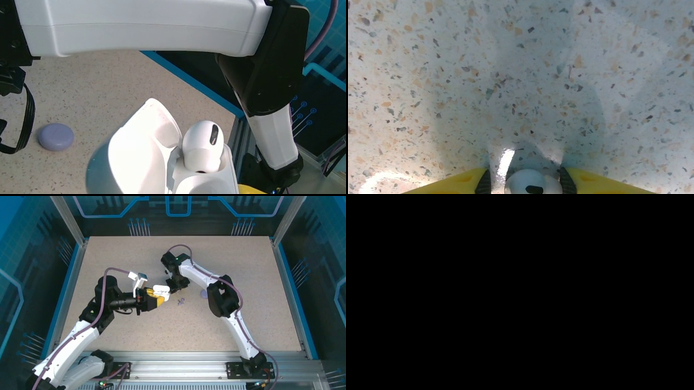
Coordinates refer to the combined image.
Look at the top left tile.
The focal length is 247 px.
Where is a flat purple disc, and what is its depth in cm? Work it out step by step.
Location: (55, 136)
Edges: (53, 150), (58, 123)
Size in the image = √((58 − 53)² + (150 − 123)²) = 27 px
Real size ≈ 4.5 cm
Depth = focal length × real size / size in the image = 247 × 4.5 / 27 = 41.2 cm
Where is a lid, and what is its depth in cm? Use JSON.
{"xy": [130, 167], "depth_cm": 6.1}
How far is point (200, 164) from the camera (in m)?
0.083
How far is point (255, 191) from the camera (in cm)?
8.2
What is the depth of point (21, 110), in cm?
40.8
